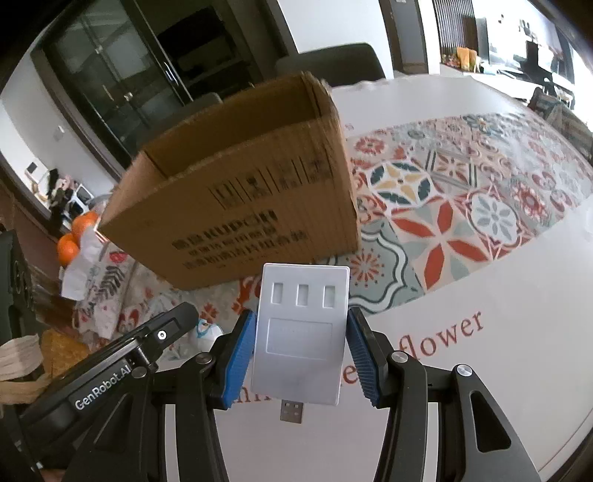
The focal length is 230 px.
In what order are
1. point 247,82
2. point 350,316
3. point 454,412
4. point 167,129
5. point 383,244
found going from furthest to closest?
point 247,82
point 167,129
point 383,244
point 350,316
point 454,412

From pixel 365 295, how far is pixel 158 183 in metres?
0.293

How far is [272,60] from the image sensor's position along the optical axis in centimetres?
108.9

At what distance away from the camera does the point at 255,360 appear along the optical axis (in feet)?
0.358

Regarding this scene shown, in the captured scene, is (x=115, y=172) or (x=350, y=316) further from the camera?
(x=115, y=172)

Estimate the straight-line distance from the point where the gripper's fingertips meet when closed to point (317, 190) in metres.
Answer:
0.088

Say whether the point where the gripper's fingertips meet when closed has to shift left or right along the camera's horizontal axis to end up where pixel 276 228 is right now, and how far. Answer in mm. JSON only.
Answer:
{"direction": "left", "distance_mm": 21}

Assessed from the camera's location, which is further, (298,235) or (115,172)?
(115,172)

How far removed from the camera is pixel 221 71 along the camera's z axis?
2076mm

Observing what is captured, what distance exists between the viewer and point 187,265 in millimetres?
222

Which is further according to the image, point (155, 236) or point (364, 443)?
point (155, 236)

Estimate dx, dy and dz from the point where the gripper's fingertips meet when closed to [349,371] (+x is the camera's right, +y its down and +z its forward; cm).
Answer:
(4.1, 6.3, 4.6)

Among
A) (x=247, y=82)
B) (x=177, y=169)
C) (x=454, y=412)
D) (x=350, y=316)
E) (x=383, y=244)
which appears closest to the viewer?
(x=454, y=412)

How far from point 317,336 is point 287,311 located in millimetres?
20

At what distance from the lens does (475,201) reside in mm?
217

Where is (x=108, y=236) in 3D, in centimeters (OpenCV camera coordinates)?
(-18.8, -1.9, 16.5)

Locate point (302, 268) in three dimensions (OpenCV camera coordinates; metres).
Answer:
(0.001, 0.007, 0.120)

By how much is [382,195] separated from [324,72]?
63.8 cm

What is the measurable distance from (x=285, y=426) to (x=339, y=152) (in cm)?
22.2

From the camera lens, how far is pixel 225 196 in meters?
0.151

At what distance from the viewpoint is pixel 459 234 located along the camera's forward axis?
0.671 feet

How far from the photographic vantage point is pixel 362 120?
37.2 cm

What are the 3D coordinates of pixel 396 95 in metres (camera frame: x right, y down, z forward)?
(0.231, -0.383, 0.411)

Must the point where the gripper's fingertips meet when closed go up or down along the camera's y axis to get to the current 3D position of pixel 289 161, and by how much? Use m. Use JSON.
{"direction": "up", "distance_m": 0.095}

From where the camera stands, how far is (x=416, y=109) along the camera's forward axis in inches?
14.04

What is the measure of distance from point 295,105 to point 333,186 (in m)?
0.144

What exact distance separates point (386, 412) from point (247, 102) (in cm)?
33.6
